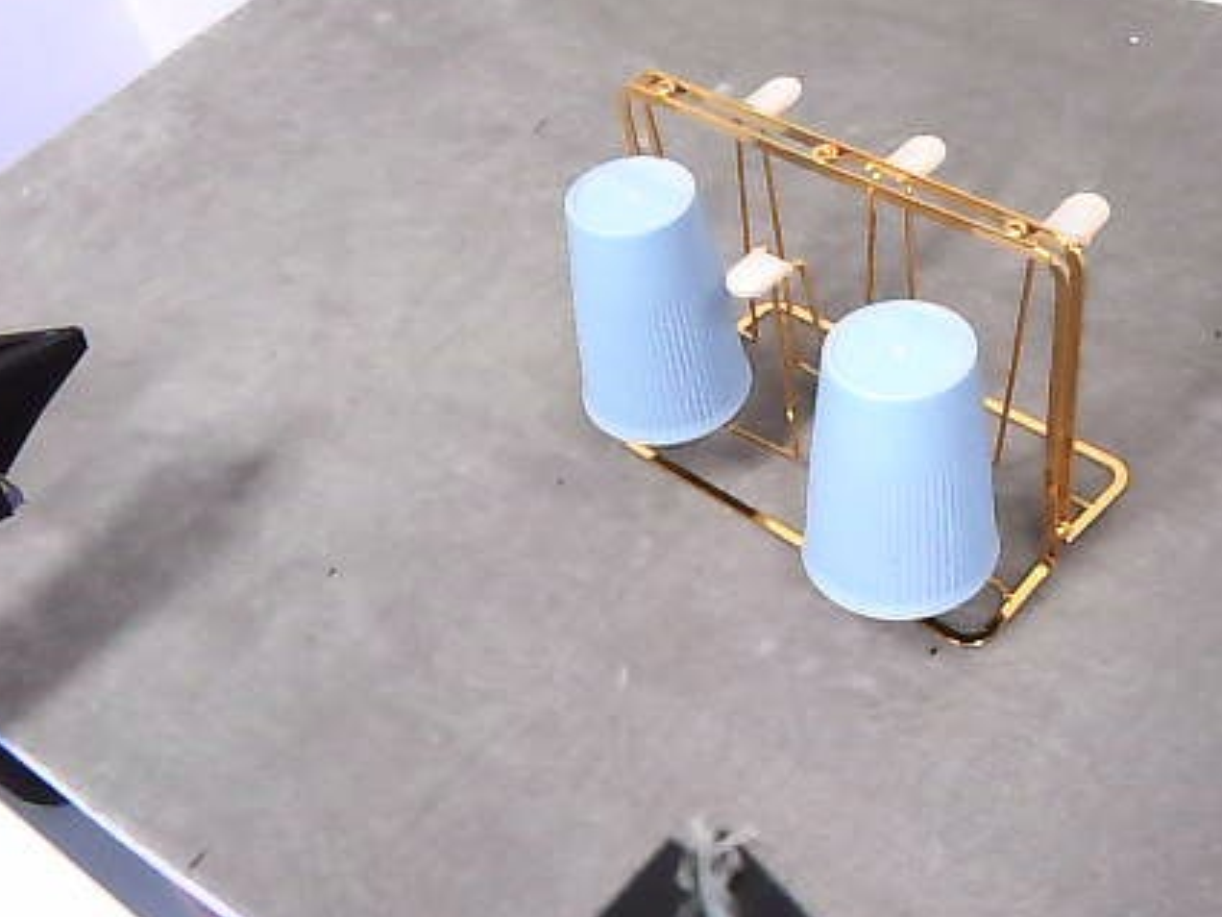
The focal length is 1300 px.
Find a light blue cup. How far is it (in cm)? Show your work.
Pixel: (655, 321)
Endpoints: (643, 158), (673, 442)
Span in the image = sqrt((673 - 643)^2 + (442 - 158)^2) = 286 px
Actual span: about 11.7 cm
Depth = focal length * actual span / span in the image = 1300 * 11.7 / 286 = 53.2 cm
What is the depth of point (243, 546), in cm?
65.8
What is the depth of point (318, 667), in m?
0.606
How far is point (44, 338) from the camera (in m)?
0.569
